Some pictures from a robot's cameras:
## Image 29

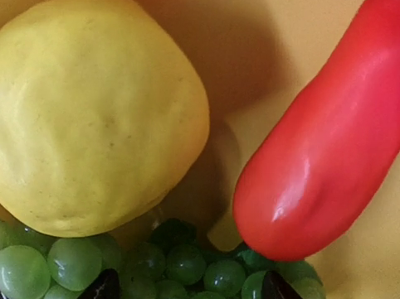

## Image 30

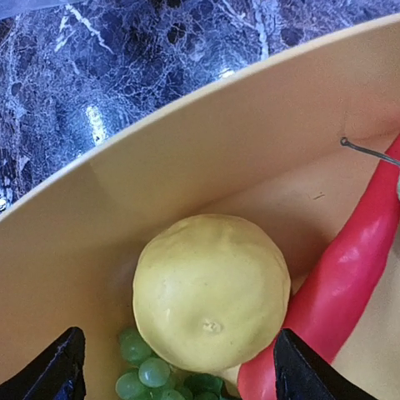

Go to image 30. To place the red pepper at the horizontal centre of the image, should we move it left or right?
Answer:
left
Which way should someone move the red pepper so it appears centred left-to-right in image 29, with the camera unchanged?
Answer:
left
